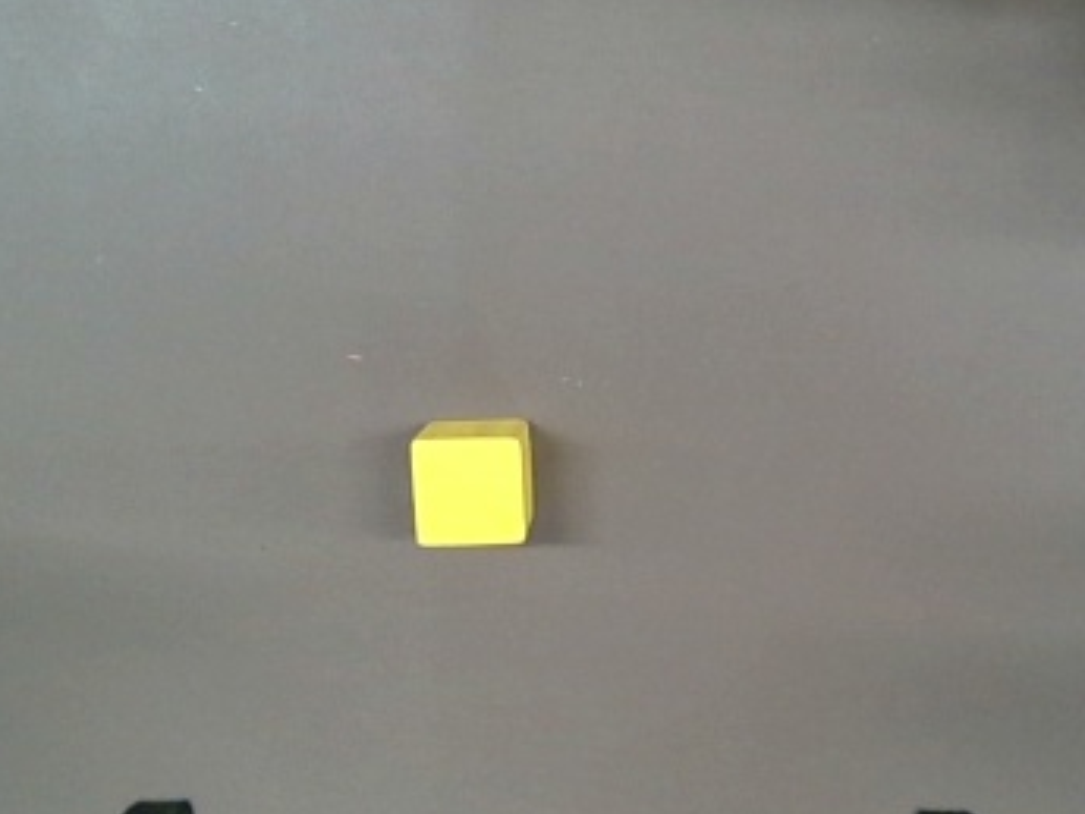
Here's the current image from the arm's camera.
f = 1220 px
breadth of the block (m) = 0.053
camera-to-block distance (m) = 0.537
